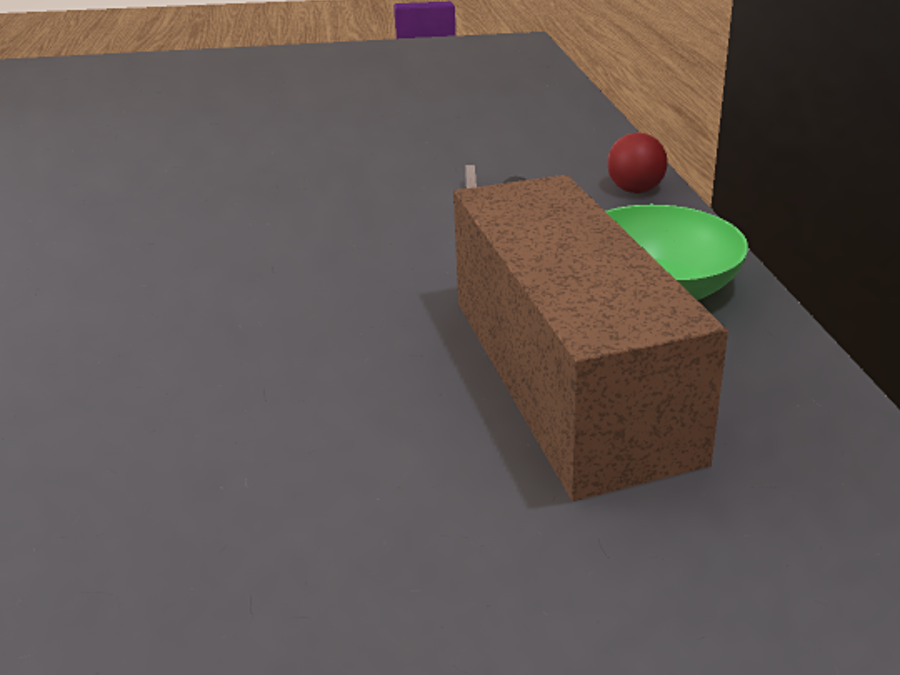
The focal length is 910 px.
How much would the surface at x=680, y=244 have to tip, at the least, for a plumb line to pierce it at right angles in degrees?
45 degrees
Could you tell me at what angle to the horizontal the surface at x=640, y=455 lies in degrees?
90 degrees
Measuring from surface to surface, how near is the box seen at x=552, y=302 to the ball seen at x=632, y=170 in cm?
17.3 cm
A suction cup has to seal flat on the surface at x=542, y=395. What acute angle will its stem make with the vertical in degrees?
90 degrees
